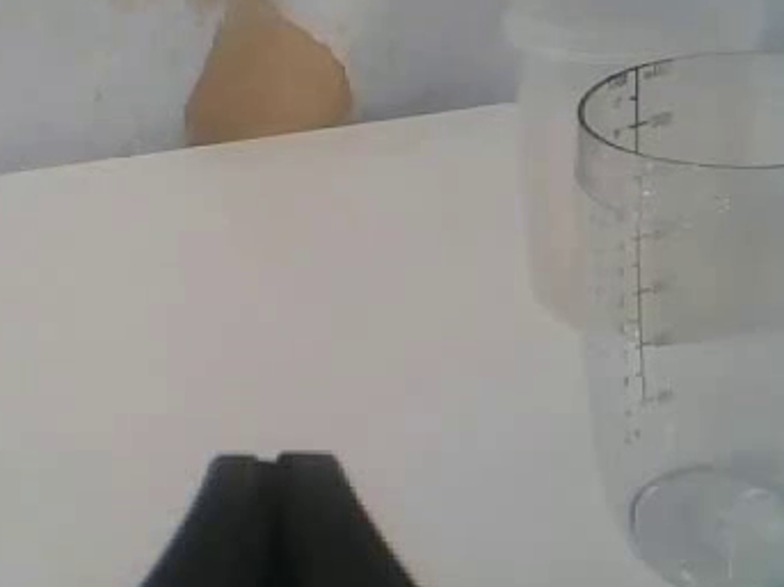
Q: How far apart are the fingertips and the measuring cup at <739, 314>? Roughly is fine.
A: That's about 21 cm.
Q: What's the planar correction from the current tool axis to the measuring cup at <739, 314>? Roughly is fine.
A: Move 12 cm right and 5 cm down.
